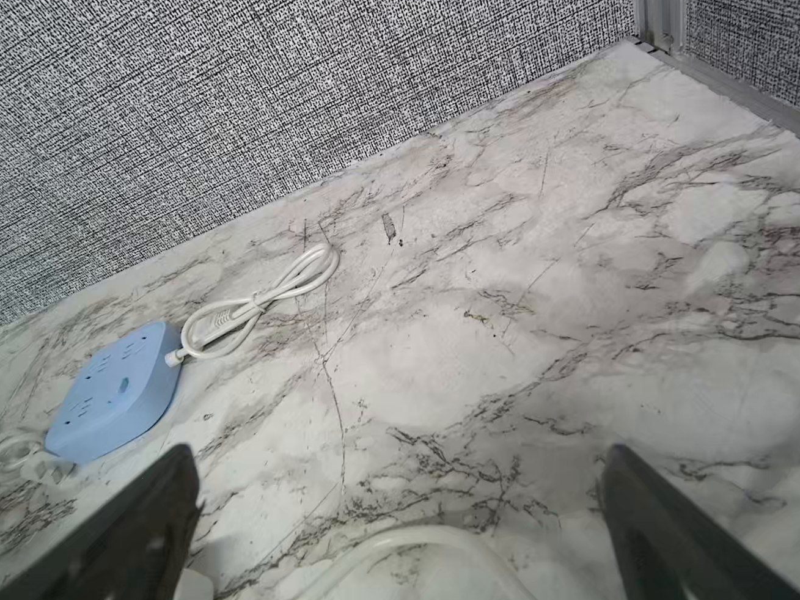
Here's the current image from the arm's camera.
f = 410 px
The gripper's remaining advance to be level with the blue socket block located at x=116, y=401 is 0.17 m.
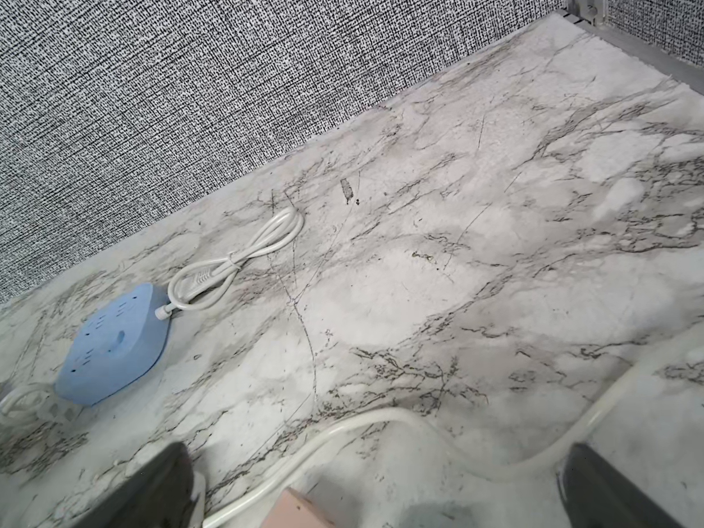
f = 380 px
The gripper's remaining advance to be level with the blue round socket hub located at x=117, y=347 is 0.21 m.
